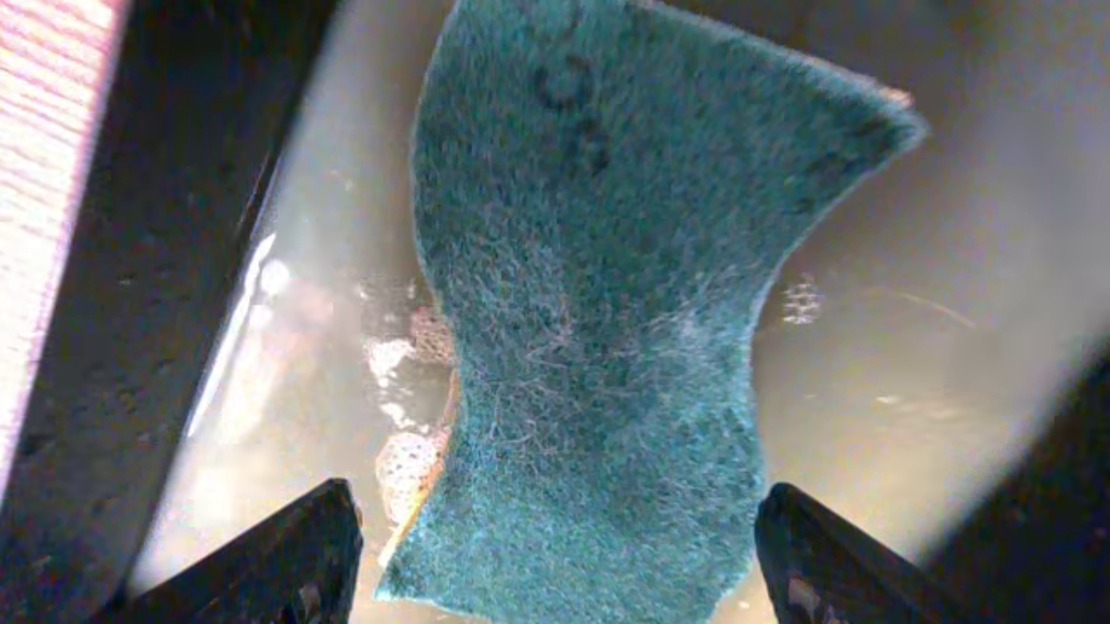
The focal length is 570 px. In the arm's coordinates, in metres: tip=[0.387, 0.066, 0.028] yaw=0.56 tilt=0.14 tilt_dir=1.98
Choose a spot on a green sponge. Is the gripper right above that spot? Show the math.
Green sponge: at (642, 148)
Going straight down, the gripper lands at: (552, 413)
Offset right in the image ≈ 0.016 m
Offset up in the image ≈ 0.058 m
Image right, in the arm's axes = (cos(yaw), sin(yaw)) = (cos(0.56), sin(0.56)) = (0.847, 0.531)
Image up, in the arm's axes = (-sin(yaw), cos(yaw)) = (-0.531, 0.847)
Move = offset right × image right + offset up × image up = 0.016 × (0.847, 0.531) + 0.058 × (-0.531, 0.847) = (-0.017, 0.058) m
New position = tip + move = (0.387, 0.066) + (-0.017, 0.058) = (0.370, 0.124) m
Distance to move = √((-0.017)² + 0.058²) = 0.060 m
Lined up (within 0.02 m)? 0.060 ≥ 0.02, so no
